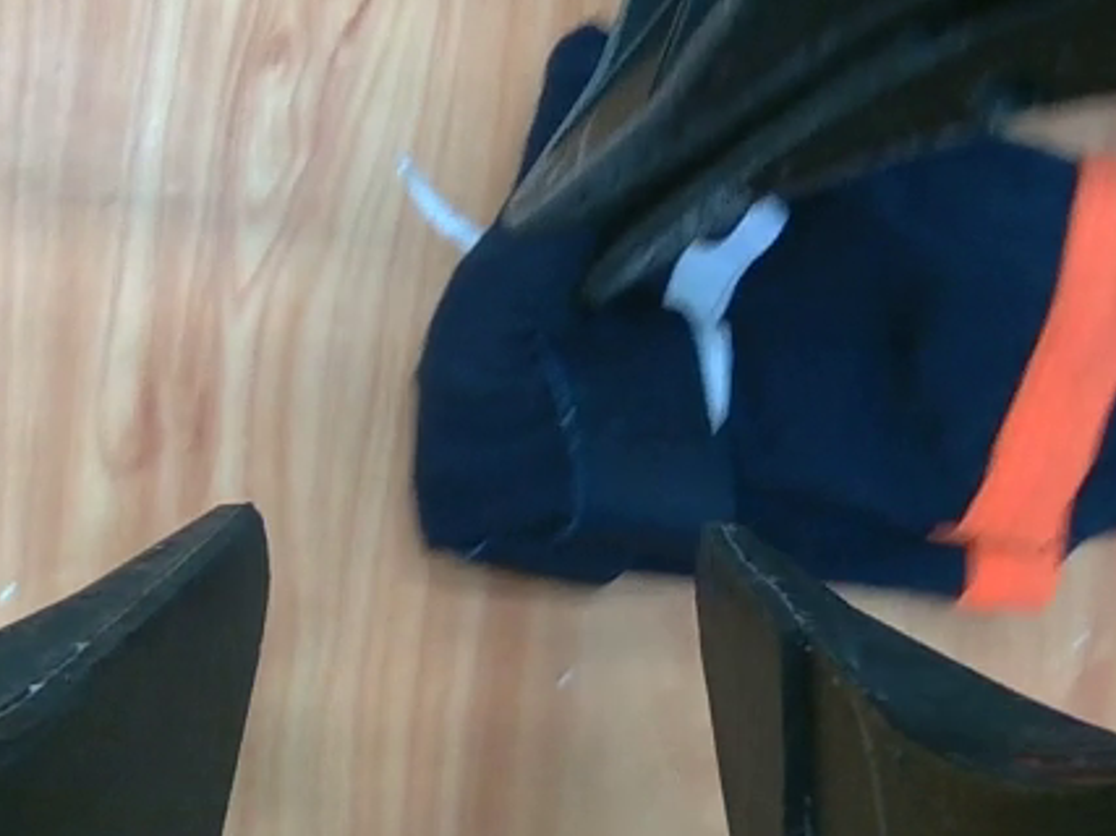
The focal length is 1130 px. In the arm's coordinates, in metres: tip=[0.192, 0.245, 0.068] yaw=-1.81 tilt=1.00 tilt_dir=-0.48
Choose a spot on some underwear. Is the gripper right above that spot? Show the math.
Underwear: pixel (944, 398)
Where the gripper would land: (384, 530)
Error right in the image ~ 0.103 m
Error up in the image ~ 0.024 m
Image right, in the arm's axes = (cos(yaw), sin(yaw)) = (cos(-1.81), sin(-1.81)) = (-0.237, -0.972)
Image up, in the arm's axes = (-sin(yaw), cos(yaw)) = (0.972, -0.237)
Move = error right * image right + error up * image up = 0.103 * (-0.237, -0.972) + 0.024 * (0.972, -0.237) = (-0.001, -0.106) m
New position = tip + move = (0.192, 0.245) + (-0.001, -0.106) = (0.191, 0.139) m
Length of the move = sqrt((-0.001)**2 + (-0.106)**2) = 0.106 m
Lined up (within 0.02 m)? 0.106 >= 0.02, so no
